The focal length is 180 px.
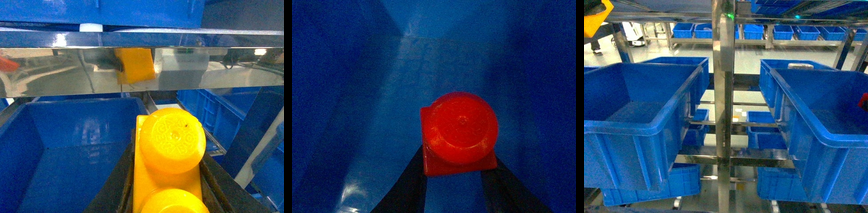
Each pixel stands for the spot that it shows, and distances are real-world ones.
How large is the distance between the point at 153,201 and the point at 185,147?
0.075ft

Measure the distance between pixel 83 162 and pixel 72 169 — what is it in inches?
1.38

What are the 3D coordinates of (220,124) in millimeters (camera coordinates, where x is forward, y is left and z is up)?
(629, -266, -55)

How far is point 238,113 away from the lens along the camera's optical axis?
1.662ft

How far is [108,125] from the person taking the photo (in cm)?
60.6

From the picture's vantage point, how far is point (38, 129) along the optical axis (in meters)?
0.565

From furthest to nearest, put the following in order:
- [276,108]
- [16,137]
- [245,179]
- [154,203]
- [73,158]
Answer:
[73,158] → [16,137] → [245,179] → [276,108] → [154,203]

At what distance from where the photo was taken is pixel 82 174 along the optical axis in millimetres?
516

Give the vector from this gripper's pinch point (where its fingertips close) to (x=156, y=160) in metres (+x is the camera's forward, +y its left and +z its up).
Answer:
(-0.030, 0.005, 0.003)

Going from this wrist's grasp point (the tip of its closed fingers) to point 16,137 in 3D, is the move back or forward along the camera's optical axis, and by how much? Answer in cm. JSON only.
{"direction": "forward", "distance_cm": 35.6}

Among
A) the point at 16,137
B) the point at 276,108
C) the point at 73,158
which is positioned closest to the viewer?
the point at 276,108

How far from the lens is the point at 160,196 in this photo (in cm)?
6.4

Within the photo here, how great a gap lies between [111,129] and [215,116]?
15.01 inches

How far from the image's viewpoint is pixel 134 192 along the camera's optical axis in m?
0.070

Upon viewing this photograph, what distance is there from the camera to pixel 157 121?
76 mm

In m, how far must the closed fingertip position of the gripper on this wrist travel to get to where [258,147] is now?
0.202

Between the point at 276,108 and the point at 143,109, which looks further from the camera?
the point at 143,109

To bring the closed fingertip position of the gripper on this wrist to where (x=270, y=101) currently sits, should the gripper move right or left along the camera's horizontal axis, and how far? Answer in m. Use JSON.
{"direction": "right", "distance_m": 0.140}

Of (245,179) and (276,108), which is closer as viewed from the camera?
(276,108)

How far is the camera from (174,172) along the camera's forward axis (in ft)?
0.235

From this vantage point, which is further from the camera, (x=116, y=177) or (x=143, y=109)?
(x=143, y=109)

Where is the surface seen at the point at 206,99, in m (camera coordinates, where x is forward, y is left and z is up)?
(0.706, -0.242, 0.039)

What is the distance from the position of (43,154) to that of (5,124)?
18.2 centimetres

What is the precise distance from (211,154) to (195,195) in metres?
0.660

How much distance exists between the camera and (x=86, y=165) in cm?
54.4

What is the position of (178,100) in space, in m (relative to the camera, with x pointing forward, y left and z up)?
(1.054, -0.192, 0.053)

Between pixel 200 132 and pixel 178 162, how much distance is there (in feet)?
0.053
